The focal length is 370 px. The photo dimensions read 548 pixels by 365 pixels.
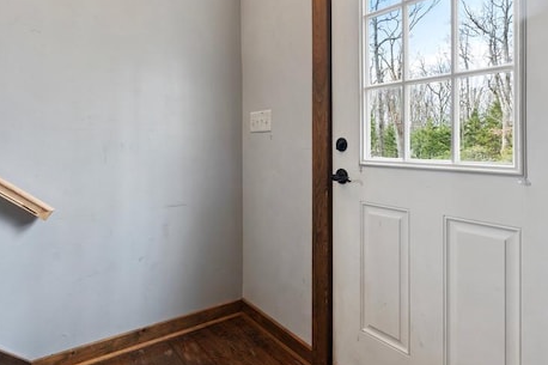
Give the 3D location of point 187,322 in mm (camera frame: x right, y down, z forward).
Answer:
(-465, 738, 1988)

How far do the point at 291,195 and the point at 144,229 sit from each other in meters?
0.75

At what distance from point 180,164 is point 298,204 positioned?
66cm

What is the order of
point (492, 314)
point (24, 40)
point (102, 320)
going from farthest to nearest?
point (102, 320) → point (24, 40) → point (492, 314)

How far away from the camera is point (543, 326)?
100 centimetres

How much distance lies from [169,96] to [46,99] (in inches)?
21.8

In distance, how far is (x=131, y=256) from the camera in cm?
180

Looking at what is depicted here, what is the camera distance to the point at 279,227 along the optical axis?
1878mm

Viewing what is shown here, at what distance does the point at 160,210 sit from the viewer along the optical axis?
187 centimetres

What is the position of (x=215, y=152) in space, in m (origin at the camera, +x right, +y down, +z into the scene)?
(-0.33, -0.17, 2.03)

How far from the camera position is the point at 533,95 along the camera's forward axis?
959 millimetres

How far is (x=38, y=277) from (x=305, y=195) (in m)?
1.21

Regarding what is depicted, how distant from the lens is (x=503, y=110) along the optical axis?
103cm

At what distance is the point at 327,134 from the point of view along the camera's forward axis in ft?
5.01

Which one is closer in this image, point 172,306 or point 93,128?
point 93,128

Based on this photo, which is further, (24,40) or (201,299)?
(201,299)

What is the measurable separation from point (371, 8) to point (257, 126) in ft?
2.77

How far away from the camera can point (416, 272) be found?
4.23 ft

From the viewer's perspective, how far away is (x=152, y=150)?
1.81 m

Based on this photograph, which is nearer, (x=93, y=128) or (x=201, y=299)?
(x=93, y=128)

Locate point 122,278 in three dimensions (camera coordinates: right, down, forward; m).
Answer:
(-0.74, 0.46, 1.79)

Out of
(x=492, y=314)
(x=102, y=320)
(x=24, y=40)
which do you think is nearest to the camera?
(x=492, y=314)

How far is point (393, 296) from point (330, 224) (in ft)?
1.18
